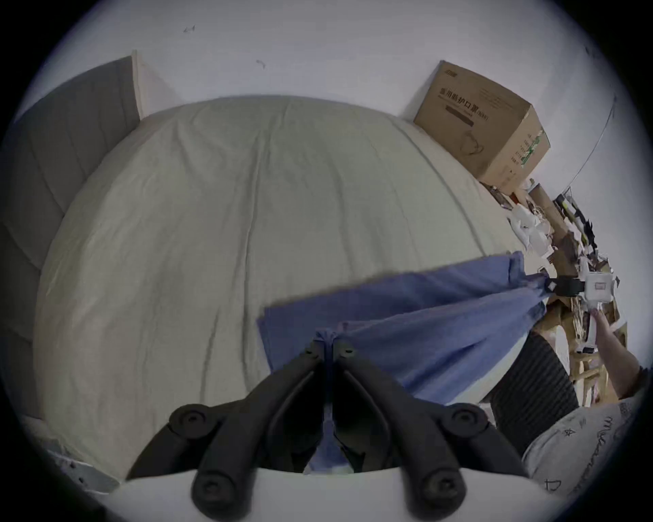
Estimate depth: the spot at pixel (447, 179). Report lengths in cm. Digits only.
50.4
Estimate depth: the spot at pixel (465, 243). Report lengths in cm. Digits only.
34.4
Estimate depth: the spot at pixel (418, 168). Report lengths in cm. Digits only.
47.6
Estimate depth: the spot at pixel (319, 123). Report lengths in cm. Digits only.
49.8
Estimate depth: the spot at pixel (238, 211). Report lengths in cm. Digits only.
25.1
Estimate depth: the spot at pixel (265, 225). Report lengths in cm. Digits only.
24.8
